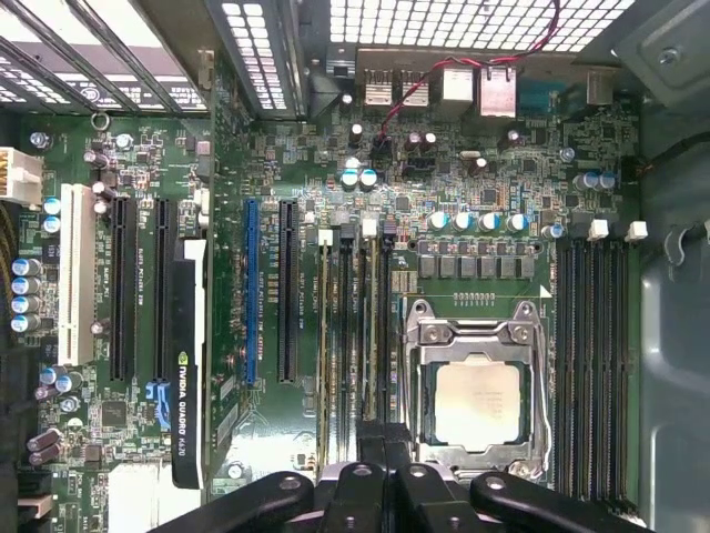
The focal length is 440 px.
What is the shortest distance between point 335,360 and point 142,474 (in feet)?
0.35

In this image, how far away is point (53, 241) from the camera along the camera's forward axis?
216 millimetres

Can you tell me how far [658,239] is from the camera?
226mm

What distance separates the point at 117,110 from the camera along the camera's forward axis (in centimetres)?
21.7

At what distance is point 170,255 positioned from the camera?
21.8 cm

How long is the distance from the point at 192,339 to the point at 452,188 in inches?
5.82

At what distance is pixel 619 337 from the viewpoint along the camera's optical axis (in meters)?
0.23

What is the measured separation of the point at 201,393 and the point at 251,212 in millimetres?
95

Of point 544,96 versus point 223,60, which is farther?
point 544,96

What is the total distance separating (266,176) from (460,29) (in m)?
0.11

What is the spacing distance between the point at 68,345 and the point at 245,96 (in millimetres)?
142

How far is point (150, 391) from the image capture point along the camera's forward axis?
206 mm

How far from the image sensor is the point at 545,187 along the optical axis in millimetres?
232

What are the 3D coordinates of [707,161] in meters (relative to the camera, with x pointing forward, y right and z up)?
(0.194, 0.158, 0.050)

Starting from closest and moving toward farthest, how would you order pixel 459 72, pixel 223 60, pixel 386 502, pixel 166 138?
pixel 386 502 < pixel 223 60 < pixel 459 72 < pixel 166 138

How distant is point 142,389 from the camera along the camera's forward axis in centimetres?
22.1

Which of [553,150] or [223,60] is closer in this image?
[223,60]

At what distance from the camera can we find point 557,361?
9.04 inches

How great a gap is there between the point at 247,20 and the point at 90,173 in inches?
5.17

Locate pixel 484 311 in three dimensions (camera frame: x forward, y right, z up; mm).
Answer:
(229, 68, -20)

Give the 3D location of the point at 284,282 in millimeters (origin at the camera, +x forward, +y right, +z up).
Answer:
(221, -34, -5)

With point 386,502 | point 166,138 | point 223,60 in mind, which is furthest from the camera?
point 166,138

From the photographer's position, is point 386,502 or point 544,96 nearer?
point 386,502
